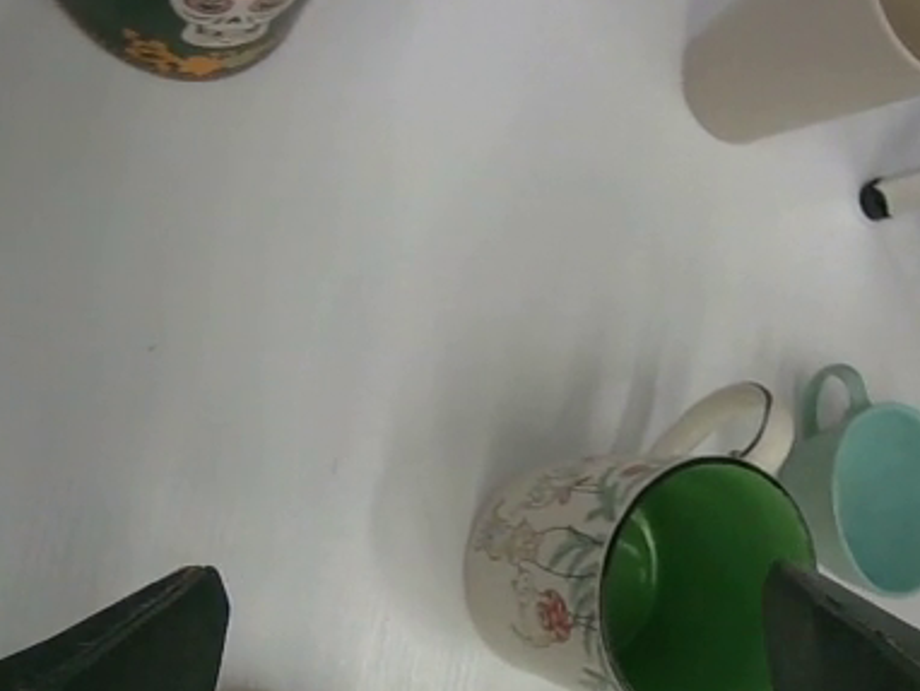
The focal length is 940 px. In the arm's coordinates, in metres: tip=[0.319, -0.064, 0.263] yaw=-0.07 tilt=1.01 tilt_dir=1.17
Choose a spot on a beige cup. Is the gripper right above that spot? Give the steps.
Beige cup: at (812, 68)
Going straight down, the gripper lands at: (206, 550)
Error right in the picture ≈ 0.229 m
Error up in the picture ≈ 0.203 m
Picture right, in the arm's axes = (cos(yaw), sin(yaw)) = (cos(-0.07), sin(-0.07)) = (0.998, -0.070)
Picture up, in the arm's axes = (-sin(yaw), cos(yaw)) = (0.070, 0.998)
Move = error right × picture right + error up × picture up = 0.229 × (0.998, -0.070) + 0.203 × (0.070, 0.998) = (0.243, 0.187) m
New position = tip + move = (0.319, -0.064) + (0.243, 0.187) = (0.562, 0.123) m
Distance to move = √(0.243² + 0.187²) = 0.307 m
Lined up (within 0.02 m)? 0.307 ≥ 0.02, so no
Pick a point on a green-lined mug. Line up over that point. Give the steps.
Green-lined mug: at (593, 550)
Going straight down, the gripper lands at: (206, 550)
Error right in the picture ≈ 0.115 m
Error up in the picture ≈ 0.001 m
Picture right, in the arm's axes = (cos(yaw), sin(yaw)) = (cos(-0.07), sin(-0.07)) = (0.998, -0.070)
Picture up, in the arm's axes = (-sin(yaw), cos(yaw)) = (0.070, 0.998)
Move = error right × picture right + error up × picture up = 0.115 × (0.998, -0.070) + 0.001 × (0.070, 0.998) = (0.115, -0.007) m
New position = tip + move = (0.319, -0.064) + (0.115, -0.007) = (0.434, -0.071) m
Distance to move = √(0.115² + (-0.007)²) = 0.115 m
Lined up before the move (within 0.02 m)? 0.115 ≥ 0.02, so no
